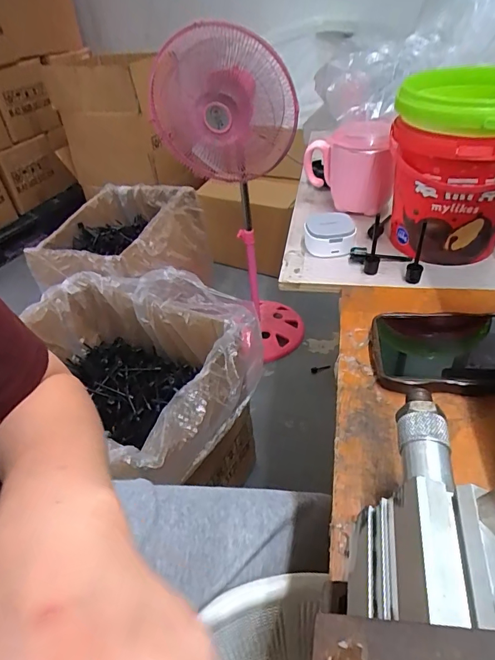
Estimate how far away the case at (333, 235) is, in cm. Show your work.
Endpoints: (303, 235), (356, 235)
True span ≈ 5.8 cm
Apparent span = 356 - 303 = 53 px
Focal length ≈ 430 px
Depth = focal length × true span / apparent span = 430 × 5.8 / 53 = 47.1 cm
